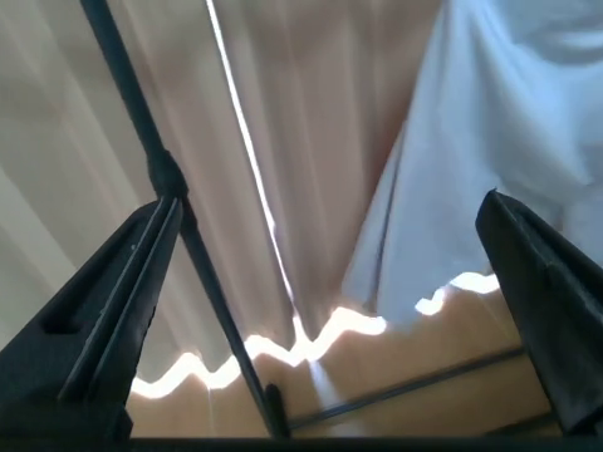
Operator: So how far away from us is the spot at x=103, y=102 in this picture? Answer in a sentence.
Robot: The spot at x=103, y=102 lies at roughly 23.4 in from the camera.
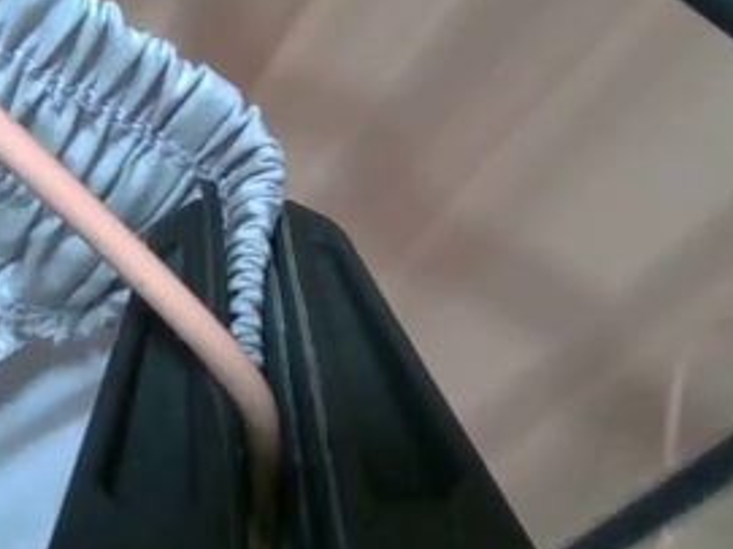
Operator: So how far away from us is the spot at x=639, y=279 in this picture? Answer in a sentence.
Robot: The spot at x=639, y=279 lies at roughly 29.0 in from the camera.
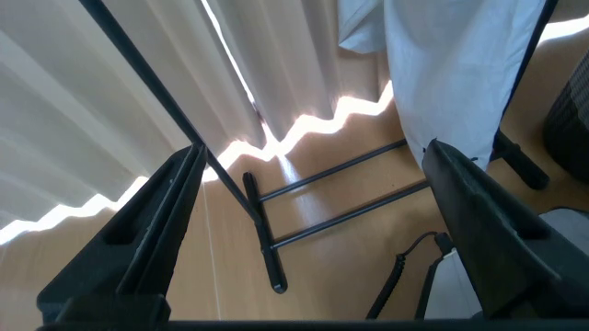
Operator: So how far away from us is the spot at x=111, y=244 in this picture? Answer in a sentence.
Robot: The spot at x=111, y=244 lies at roughly 4.8 in from the camera.
